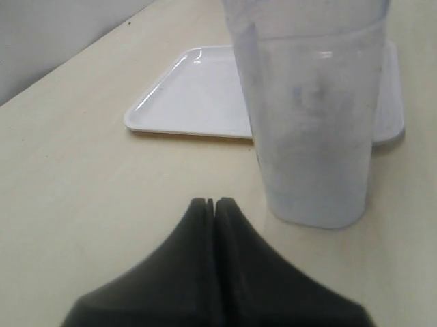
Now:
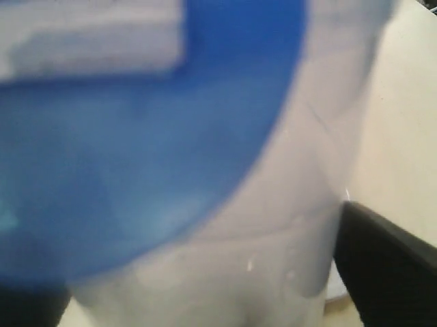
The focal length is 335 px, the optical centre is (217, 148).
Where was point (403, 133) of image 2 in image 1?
out of view
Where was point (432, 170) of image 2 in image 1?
out of view
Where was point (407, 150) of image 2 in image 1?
out of view
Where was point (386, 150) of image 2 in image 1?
out of view
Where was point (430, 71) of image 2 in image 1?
out of view
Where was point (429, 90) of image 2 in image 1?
out of view
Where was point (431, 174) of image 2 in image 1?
out of view
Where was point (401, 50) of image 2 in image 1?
out of view
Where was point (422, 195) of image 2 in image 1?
out of view
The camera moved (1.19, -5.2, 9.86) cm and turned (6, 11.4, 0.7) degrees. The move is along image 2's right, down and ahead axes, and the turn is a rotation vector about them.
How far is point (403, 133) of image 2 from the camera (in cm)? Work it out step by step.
Same point in image 1: out of view, so can't triangulate
Estimated depth ≈ 29.4 cm
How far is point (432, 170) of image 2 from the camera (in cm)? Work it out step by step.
Same point in image 1: out of view, so can't triangulate
Estimated depth ≈ 25.1 cm
